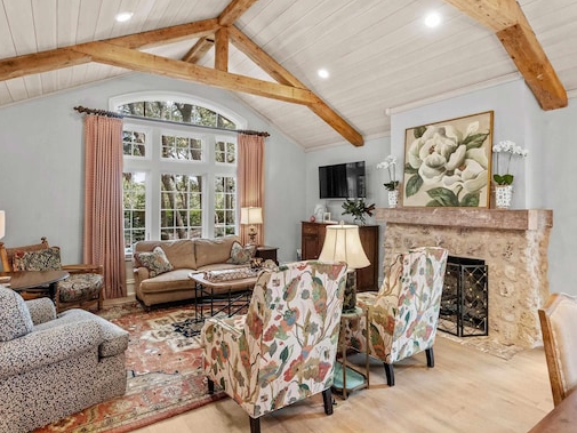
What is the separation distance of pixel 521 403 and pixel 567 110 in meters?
2.96

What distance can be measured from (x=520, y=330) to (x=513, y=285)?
0.46 metres

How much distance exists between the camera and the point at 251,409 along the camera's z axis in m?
2.10

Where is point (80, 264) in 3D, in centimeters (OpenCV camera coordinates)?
(-297, 68, 496)

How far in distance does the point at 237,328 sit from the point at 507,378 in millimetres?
2281

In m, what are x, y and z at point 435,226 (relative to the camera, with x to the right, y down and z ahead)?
(1.81, 0.12, 4.54)

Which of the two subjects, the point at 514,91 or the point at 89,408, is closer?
the point at 89,408

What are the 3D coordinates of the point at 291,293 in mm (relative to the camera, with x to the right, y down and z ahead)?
(15, 433, 2057)

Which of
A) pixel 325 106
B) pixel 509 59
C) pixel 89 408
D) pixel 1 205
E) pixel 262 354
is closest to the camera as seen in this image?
pixel 262 354

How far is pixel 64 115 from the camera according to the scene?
487 cm

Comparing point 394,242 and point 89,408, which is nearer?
point 89,408

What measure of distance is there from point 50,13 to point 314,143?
5082 millimetres

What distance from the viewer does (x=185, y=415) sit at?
2.41m

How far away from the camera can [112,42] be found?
3.53 metres

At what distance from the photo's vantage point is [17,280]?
130 inches

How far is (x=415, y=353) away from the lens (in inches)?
123

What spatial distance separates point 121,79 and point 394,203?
449cm

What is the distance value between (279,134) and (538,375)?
5.43 metres

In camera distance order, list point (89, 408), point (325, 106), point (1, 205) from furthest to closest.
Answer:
point (325, 106)
point (1, 205)
point (89, 408)

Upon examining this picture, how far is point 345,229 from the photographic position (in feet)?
9.30

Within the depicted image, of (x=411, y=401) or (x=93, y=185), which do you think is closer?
(x=411, y=401)

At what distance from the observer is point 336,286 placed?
7.47ft

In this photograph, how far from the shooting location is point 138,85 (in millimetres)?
5493
